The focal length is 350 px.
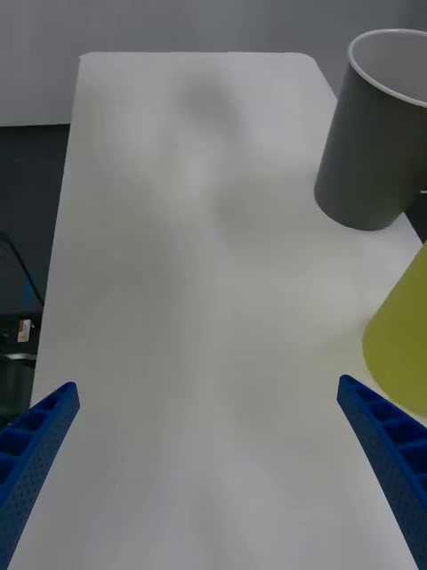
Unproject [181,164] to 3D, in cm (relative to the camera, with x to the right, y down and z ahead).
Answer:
(-5.3, -23.4, 66.2)

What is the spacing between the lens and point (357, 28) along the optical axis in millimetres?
1718

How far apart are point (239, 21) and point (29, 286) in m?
1.50

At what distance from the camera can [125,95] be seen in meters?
0.77

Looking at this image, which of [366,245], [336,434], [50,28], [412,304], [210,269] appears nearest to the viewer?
[412,304]

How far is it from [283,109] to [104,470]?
2.565ft

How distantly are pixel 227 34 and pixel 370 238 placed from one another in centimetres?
153.7

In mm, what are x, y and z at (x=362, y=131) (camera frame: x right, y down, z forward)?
(205, -210, 466)

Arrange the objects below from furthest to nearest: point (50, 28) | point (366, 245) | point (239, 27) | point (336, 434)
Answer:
point (239, 27) → point (50, 28) → point (366, 245) → point (336, 434)

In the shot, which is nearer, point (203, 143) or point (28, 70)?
point (203, 143)

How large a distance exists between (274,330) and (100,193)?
37.1 centimetres

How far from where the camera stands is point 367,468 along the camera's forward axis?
39.0 centimetres

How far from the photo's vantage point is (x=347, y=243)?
580 millimetres

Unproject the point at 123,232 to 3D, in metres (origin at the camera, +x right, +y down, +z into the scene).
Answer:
(-0.137, -0.087, 0.556)

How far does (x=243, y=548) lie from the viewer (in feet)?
1.13

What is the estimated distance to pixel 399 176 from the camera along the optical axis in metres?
0.49

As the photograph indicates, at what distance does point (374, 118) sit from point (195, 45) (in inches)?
60.97

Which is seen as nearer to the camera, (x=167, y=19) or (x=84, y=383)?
(x=84, y=383)

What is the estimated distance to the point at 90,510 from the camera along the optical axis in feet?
1.15

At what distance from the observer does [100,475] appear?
1.208 feet

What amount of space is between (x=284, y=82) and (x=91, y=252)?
2.188ft

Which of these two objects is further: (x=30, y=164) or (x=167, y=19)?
(x=30, y=164)

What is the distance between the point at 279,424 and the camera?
16.27 inches
